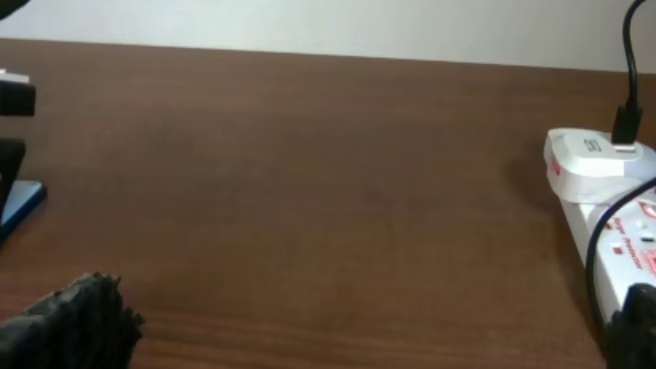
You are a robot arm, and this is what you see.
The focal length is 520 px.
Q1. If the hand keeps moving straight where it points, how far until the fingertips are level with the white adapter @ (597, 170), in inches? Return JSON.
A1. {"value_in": 8.9}

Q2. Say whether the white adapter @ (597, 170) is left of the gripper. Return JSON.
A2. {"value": false}

